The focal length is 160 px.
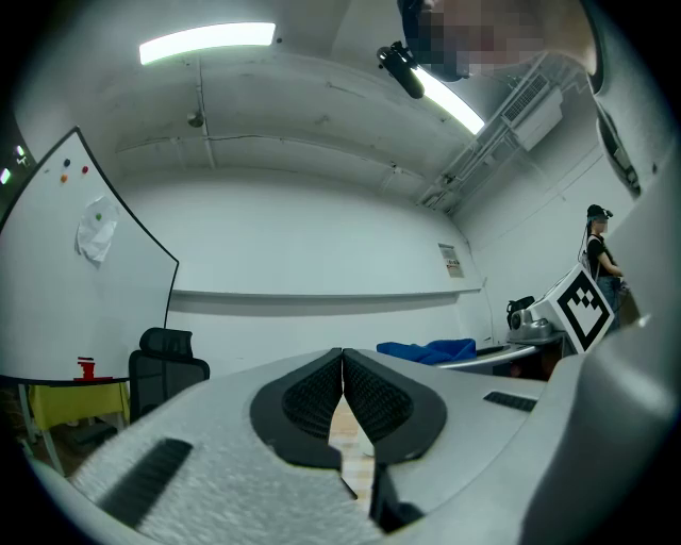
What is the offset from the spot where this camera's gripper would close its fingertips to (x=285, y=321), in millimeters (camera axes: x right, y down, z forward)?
(-469, 387, 1178)

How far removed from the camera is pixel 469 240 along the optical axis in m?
2.44

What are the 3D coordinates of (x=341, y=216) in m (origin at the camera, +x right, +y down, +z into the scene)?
(0.011, -0.619, 1.790)

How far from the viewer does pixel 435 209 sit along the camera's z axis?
267.8 centimetres

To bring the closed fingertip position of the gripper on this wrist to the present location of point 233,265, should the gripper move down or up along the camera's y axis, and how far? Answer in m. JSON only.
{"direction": "up", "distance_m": 0.092}

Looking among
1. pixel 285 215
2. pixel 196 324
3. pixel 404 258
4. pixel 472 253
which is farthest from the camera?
pixel 472 253

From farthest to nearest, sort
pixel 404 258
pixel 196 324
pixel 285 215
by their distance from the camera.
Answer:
pixel 404 258, pixel 285 215, pixel 196 324

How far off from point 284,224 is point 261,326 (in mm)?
982

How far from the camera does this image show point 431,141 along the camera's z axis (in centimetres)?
173.0

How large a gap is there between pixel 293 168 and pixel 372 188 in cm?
119.3

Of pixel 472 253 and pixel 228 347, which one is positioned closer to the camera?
pixel 228 347

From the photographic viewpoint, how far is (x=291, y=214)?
5.226 ft

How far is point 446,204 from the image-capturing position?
102.95 inches

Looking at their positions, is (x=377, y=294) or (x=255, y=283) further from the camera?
(x=377, y=294)

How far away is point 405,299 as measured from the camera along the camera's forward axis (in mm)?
1753

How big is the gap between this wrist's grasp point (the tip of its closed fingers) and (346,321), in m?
1.40

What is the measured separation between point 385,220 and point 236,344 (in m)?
2.11

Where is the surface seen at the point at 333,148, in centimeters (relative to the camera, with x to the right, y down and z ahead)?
(-7.5, -142.6, 161.1)

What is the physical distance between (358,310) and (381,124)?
7.413 feet

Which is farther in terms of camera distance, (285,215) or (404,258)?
(404,258)

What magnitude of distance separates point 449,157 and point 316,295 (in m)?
2.84

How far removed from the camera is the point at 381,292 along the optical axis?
151.9cm

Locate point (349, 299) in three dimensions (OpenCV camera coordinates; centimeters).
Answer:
(9.3, 28.8, 154.8)

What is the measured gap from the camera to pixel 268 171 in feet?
5.85

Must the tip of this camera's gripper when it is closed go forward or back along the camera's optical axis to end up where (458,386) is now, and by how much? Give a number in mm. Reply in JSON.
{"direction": "back", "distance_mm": 64}

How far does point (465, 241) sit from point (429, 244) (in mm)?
1147

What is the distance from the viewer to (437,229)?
239.5 centimetres
